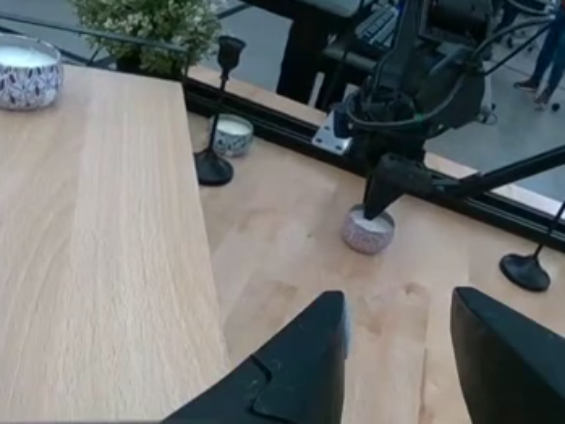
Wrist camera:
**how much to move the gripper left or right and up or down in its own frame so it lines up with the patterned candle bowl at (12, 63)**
Left 9.5 in, up 1.2 in

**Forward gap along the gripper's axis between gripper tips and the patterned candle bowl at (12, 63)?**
10.8 in

